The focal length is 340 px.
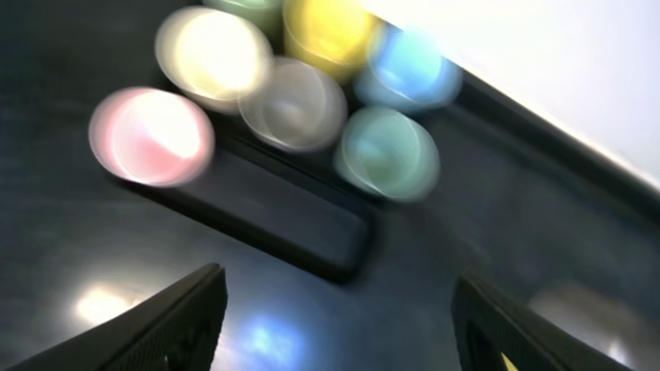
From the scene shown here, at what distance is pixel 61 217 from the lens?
0.316 m

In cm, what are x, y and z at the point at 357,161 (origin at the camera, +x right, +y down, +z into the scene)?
(3.2, -2.3, 31.1)

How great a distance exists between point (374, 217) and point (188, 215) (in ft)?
0.669

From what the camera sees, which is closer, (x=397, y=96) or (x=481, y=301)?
(x=481, y=301)

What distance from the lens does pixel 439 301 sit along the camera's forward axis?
40.1cm

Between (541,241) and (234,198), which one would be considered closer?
(234,198)

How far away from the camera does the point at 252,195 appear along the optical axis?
359 mm

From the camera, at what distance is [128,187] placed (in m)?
0.333

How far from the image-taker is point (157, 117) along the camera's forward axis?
0.266 m

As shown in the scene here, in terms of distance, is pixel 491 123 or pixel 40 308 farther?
pixel 491 123

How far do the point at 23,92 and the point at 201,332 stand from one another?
0.368 meters

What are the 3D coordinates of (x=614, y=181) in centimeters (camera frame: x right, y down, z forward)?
(40.1, -0.6, 45.5)

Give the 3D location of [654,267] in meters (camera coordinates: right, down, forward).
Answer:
(0.493, 0.121, 0.494)

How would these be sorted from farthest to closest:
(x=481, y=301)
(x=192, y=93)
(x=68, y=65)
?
(x=68, y=65)
(x=192, y=93)
(x=481, y=301)

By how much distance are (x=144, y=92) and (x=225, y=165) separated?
0.366 ft

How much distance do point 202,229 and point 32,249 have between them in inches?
5.93

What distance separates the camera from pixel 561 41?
1.109 ft

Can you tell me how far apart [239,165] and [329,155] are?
99mm

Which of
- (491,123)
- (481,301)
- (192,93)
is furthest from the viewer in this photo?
(491,123)

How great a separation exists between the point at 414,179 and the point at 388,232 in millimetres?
94

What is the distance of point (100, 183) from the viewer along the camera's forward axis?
1.074ft

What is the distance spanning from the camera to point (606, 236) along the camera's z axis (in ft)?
1.560

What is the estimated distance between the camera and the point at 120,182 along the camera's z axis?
0.331 m
